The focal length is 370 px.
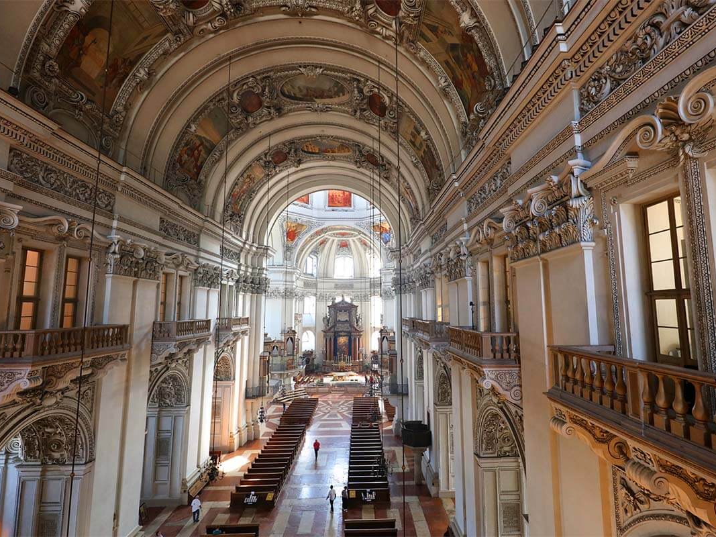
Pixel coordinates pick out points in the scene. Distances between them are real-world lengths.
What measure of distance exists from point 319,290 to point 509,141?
35.5 meters

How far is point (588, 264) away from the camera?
4249 millimetres

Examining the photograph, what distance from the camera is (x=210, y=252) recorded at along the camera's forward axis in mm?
16083

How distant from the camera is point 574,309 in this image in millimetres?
4500

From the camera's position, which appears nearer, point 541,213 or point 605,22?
point 605,22

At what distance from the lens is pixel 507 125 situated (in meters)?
6.20

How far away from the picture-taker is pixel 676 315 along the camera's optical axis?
3.44 meters

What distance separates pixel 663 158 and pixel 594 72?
162cm

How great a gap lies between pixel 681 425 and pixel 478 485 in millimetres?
6581

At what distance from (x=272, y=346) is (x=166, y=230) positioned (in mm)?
15915

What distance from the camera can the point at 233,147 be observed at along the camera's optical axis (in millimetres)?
15005

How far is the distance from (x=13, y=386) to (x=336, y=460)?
1335cm

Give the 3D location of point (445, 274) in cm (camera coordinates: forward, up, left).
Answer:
(1194, -21, -282)

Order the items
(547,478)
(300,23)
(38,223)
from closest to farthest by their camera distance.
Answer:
(547,478), (38,223), (300,23)

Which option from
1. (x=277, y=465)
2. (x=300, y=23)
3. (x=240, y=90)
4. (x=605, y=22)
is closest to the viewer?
(x=605, y=22)

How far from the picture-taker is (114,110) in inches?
387

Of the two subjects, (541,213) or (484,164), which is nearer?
(541,213)

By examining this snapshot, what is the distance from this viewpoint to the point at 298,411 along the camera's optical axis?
74.4 ft

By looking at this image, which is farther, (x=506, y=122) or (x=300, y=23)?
(x=300, y=23)

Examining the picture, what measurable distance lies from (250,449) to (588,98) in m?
20.2

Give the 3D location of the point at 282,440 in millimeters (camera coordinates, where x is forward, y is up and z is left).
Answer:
(17778, -8080, 3496)

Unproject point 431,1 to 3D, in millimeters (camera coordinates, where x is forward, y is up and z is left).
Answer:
(7892, 5662, -1564)

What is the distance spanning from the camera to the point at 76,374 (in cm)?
761
